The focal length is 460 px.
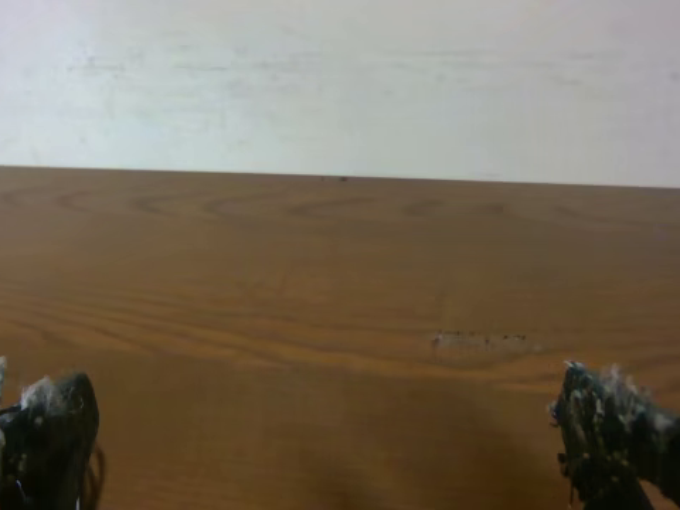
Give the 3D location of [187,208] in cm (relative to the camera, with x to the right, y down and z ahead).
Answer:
(-18.3, -5.5, 54.2)

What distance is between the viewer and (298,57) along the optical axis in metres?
0.529

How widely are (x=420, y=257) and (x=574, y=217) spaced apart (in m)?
0.191

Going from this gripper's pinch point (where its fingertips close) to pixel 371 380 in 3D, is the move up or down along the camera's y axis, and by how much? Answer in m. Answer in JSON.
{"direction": "down", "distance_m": 0.053}

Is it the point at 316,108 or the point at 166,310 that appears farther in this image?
the point at 316,108

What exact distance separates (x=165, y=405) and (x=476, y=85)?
1.487ft

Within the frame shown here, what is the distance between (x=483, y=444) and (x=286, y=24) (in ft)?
1.522

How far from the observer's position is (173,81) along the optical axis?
1.854ft

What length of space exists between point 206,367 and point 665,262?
42.0 centimetres

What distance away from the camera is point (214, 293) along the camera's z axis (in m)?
0.406

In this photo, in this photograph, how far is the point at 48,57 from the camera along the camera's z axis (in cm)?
57.1

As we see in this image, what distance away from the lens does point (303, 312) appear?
384 mm

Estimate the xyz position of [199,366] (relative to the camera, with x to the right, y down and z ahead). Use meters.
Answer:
(-0.104, 0.082, 0.333)

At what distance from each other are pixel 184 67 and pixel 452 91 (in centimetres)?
32.3

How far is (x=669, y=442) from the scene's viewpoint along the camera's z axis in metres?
0.068

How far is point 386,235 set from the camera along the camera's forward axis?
1.586 feet

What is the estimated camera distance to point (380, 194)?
567 mm

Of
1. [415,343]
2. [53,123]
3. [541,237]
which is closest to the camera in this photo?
[415,343]

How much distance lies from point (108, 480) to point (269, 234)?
0.934ft

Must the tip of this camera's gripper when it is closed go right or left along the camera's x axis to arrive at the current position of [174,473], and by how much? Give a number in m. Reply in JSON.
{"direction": "left", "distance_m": 0.091}

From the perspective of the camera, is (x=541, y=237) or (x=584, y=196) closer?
(x=541, y=237)

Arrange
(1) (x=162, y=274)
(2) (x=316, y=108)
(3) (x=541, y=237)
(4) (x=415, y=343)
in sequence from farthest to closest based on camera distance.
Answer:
(2) (x=316, y=108) > (3) (x=541, y=237) > (1) (x=162, y=274) > (4) (x=415, y=343)

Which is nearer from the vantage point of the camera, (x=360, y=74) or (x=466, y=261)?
(x=466, y=261)

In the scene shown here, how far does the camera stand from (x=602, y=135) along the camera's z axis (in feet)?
1.757

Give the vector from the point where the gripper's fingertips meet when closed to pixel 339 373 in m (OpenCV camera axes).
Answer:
(0.004, 0.049, 0.232)

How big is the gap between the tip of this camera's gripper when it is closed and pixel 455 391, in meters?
0.240

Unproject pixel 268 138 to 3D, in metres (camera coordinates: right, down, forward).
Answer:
(-0.092, -0.150, 0.586)
